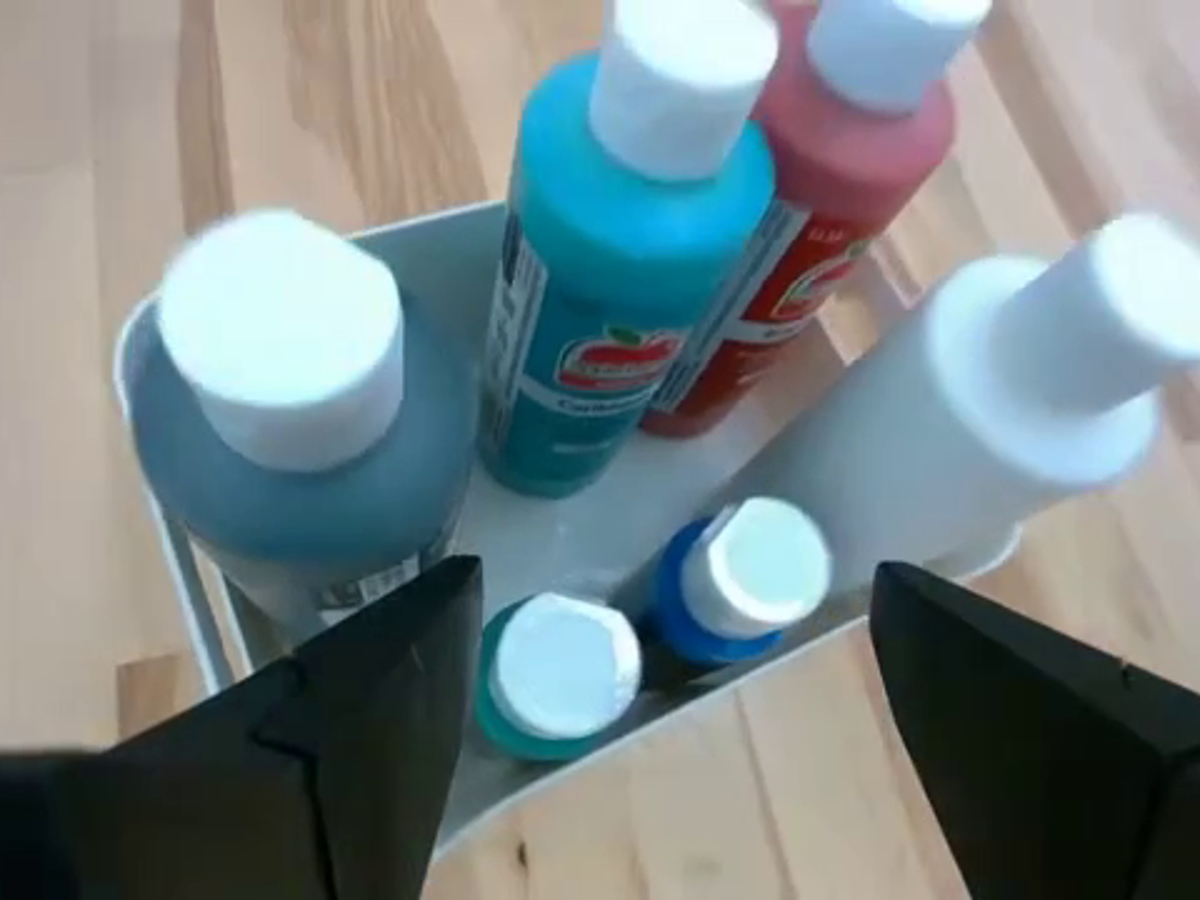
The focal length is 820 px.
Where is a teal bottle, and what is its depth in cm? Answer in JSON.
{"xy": [643, 166], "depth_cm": 14.5}
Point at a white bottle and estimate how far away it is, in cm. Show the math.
Pixel: (988, 416)
Endpoints: (912, 313), (1077, 491)
Size in pixels = sqrt((1077 - 912)^2 + (491 - 313)^2) = 243 px
Physical size ≈ 4.5 cm
Distance from the camera = focal length * physical size / size in pixels = 820 * 4.5 / 243 = 15.2 cm
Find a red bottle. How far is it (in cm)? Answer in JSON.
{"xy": [856, 103], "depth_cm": 16.6}
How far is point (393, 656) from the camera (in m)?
0.076
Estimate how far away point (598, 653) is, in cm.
15.1
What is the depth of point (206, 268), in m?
0.095
